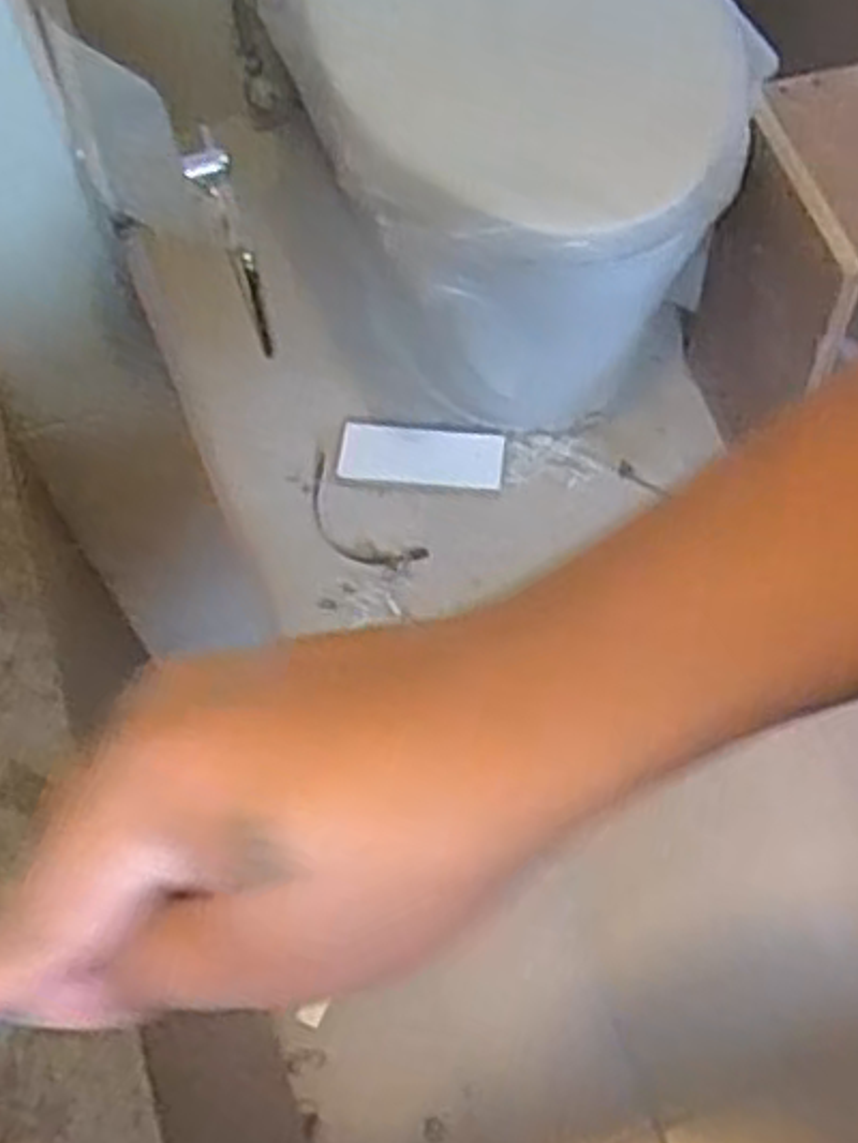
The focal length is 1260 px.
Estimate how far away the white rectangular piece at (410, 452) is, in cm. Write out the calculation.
Endpoints: (337, 450), (505, 465)
Actual size ≈ 18.8 cm
Size in the image = √((505 − 337)² + (465 − 450)²) = 169 px
Depth = focal length × actual size ÷ size in the image = 1260 × 18.8 ÷ 169 = 140.2 cm
